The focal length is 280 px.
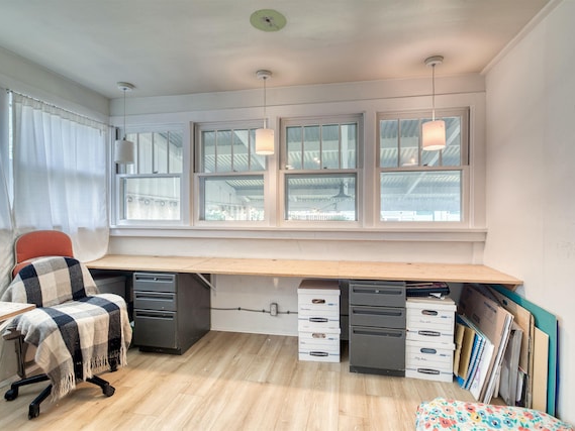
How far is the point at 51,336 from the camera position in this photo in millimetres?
1707

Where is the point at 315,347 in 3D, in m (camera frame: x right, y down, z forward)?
(0.24, 1.14, 2.40)

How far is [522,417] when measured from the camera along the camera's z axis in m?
1.52

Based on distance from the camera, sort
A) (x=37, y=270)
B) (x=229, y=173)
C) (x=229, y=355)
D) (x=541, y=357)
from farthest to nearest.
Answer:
(x=229, y=173), (x=229, y=355), (x=37, y=270), (x=541, y=357)

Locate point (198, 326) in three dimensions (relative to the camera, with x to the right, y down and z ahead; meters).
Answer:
(-0.89, 1.11, 2.80)

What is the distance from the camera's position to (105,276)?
2933 millimetres

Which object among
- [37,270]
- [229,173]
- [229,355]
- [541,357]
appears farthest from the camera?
[229,173]

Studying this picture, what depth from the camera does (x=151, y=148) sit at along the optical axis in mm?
3232

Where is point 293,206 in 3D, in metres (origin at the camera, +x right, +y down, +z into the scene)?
(0.07, -0.10, 2.94)

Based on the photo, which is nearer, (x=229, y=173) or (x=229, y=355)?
(x=229, y=355)

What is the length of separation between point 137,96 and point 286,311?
9.33ft

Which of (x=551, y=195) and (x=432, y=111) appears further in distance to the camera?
(x=432, y=111)

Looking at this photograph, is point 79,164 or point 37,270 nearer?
point 37,270

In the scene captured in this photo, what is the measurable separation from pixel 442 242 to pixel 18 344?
346cm

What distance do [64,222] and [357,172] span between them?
2.83 metres

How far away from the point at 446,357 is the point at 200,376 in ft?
6.20

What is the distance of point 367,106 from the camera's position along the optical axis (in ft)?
8.88

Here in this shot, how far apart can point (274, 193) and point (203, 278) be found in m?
1.11

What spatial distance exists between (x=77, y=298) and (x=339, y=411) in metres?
2.14

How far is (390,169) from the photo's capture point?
107 inches

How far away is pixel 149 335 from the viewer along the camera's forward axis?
250cm

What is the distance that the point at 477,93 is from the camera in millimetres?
2516

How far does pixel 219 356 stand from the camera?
2495 millimetres
